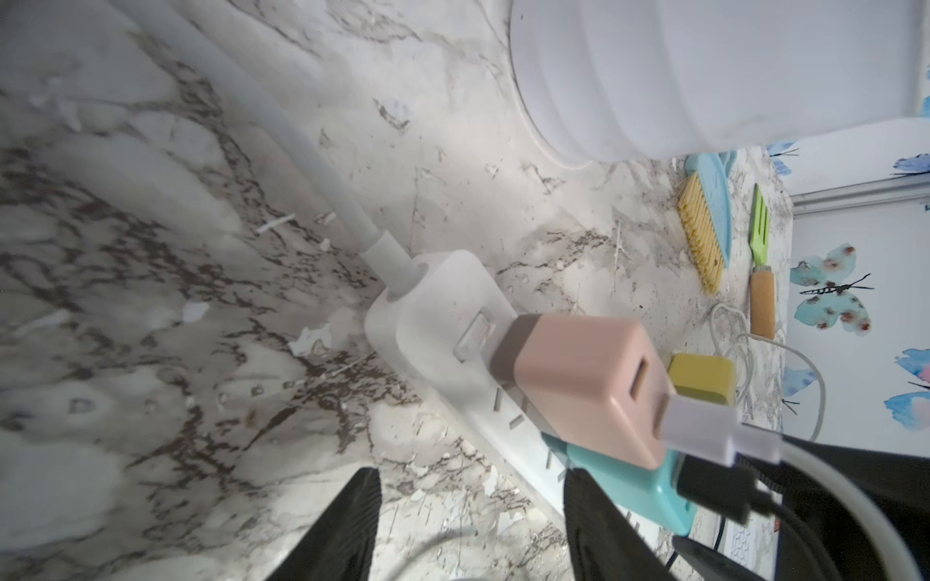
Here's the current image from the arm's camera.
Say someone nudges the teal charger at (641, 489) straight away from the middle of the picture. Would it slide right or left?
right
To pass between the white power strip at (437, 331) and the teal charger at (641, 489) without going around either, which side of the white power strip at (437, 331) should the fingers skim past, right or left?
right
